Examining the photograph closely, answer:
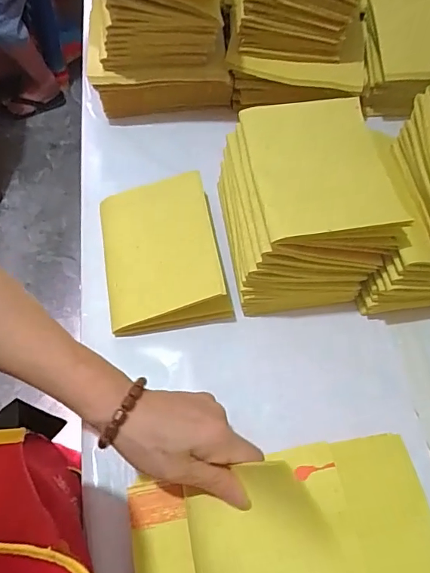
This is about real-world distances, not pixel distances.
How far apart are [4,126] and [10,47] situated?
1.384 ft

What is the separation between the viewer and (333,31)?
507 mm

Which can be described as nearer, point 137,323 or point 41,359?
point 41,359

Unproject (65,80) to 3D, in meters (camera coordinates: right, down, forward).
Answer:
(-0.626, -0.862, 1.913)

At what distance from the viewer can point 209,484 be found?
12.15 inches

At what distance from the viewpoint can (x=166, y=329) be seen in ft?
1.454

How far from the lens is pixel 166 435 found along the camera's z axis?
0.297 metres

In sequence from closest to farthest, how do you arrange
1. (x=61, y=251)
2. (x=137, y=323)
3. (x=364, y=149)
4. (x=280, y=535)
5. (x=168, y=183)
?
(x=280, y=535) → (x=364, y=149) → (x=137, y=323) → (x=168, y=183) → (x=61, y=251)

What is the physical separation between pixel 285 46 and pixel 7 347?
1.455 feet

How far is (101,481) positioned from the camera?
0.375 meters

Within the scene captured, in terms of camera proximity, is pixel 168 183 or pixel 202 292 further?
pixel 168 183

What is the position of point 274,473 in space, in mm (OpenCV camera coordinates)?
(39, 121, 295)

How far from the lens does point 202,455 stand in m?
0.299

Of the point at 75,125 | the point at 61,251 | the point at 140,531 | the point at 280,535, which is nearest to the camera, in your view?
the point at 280,535

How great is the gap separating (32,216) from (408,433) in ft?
4.946

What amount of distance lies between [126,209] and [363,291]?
257 millimetres

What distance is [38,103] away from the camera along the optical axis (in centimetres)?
185.1

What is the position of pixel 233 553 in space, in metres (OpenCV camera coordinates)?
(0.012, 0.179, 0.307)

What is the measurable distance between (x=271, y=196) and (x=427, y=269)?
0.148m

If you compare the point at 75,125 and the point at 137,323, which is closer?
the point at 137,323

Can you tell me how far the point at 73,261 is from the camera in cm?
152.1

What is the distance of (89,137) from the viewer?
559 mm

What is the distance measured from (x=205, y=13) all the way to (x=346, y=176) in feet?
0.785
